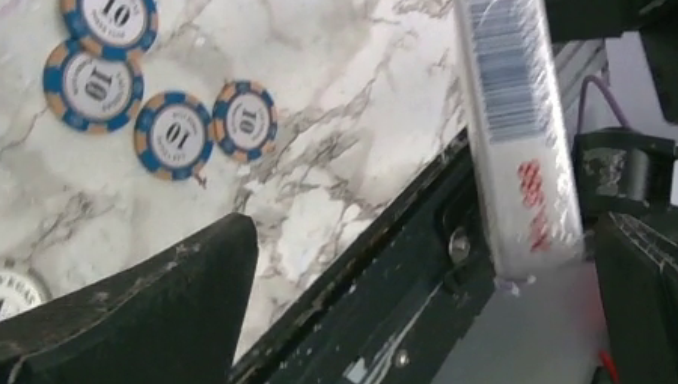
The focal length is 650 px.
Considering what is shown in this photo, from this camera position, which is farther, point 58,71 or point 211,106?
point 211,106

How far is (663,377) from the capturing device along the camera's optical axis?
94 mm

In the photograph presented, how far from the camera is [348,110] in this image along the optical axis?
401mm

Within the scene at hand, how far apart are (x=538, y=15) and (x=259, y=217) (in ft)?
0.797

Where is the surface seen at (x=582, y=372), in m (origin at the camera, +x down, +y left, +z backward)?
(0.218, -0.292, -0.761)

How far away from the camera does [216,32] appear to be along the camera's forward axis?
0.322 metres

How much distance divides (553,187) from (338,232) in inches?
10.84

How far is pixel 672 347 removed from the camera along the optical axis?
3.54 inches

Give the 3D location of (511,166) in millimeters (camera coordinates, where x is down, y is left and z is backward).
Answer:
(-5, -36, -131)

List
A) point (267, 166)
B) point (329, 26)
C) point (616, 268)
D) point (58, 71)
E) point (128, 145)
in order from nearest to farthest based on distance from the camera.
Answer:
point (616, 268) → point (58, 71) → point (128, 145) → point (267, 166) → point (329, 26)

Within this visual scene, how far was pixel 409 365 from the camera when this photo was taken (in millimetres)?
468

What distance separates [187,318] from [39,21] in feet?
0.623

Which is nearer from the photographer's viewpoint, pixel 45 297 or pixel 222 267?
pixel 222 267

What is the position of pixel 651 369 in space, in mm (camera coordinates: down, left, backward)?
(29, -50, -100)

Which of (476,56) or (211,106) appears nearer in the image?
(476,56)

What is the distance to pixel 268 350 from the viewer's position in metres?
0.368

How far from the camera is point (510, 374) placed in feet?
1.967

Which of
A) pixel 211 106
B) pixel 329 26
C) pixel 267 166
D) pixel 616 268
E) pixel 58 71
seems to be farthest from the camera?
pixel 329 26

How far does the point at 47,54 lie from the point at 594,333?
71.3 cm

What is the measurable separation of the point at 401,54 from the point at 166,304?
35.8cm

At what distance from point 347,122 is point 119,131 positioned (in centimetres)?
14.7

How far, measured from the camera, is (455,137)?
502 millimetres

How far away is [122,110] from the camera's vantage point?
28.6cm
